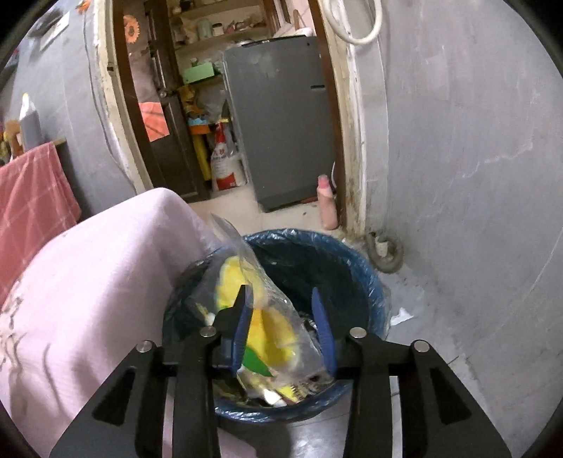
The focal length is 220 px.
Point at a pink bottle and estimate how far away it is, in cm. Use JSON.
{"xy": [326, 204], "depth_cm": 87.7}
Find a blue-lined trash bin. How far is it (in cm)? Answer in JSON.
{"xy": [366, 282], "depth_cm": 23.7}
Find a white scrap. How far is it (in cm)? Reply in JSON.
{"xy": [401, 315], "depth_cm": 54.9}
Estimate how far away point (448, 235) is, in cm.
44.1
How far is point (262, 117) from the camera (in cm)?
85.7
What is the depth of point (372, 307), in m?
0.210
